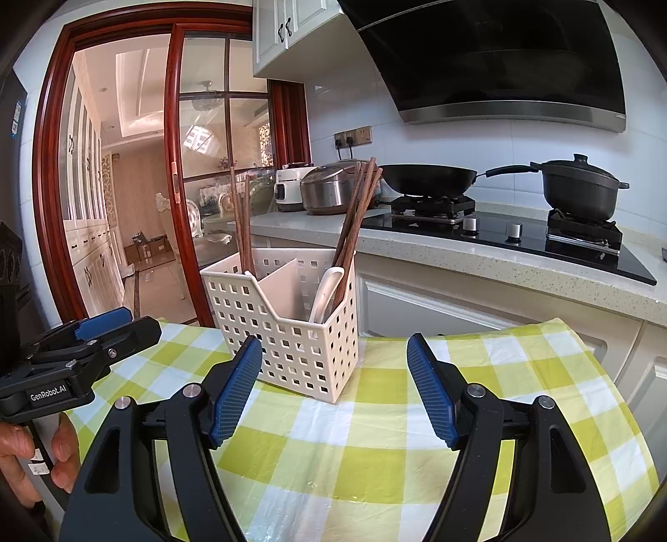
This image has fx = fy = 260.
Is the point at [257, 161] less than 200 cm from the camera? Yes.
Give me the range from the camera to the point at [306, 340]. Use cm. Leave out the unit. 22.5
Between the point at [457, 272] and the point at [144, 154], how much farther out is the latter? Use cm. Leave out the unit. 330.8
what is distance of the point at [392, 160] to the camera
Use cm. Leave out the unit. 109.2
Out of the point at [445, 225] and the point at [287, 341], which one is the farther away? point at [445, 225]
